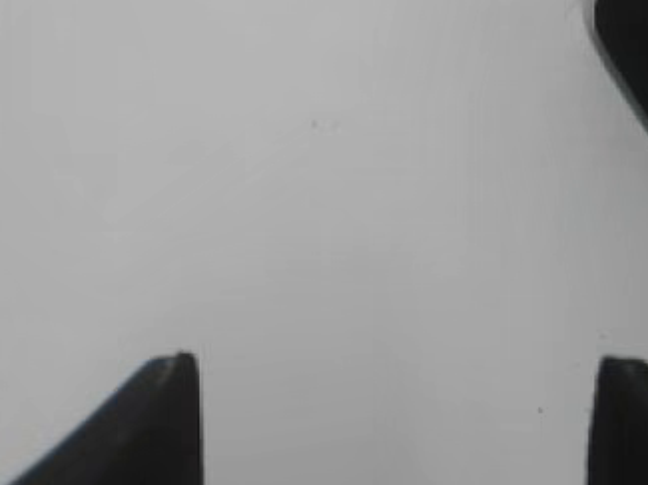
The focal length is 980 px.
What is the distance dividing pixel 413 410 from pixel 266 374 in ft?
0.18

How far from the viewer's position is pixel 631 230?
386 mm

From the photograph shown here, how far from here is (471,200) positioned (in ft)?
1.31

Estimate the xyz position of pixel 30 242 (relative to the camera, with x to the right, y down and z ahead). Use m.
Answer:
(-0.117, 0.000, 0.400)

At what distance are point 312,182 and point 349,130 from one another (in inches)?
1.36

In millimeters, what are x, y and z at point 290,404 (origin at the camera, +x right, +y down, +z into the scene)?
(-12, 56, 347)

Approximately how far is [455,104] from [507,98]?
0.95 inches

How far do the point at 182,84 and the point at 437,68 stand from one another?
0.12 metres

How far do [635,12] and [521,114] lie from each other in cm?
6.5

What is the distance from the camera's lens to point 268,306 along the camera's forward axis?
1.224ft

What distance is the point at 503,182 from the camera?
1.332 feet

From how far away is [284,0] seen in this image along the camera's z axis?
491mm

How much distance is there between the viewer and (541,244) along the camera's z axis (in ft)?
1.26

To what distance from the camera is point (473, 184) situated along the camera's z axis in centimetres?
40.6

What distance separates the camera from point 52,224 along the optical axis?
0.41 meters

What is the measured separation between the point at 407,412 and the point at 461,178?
0.367 feet

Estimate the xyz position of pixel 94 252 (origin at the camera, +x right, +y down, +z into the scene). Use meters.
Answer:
(-0.090, 0.004, 0.394)

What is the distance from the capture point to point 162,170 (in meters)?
0.42
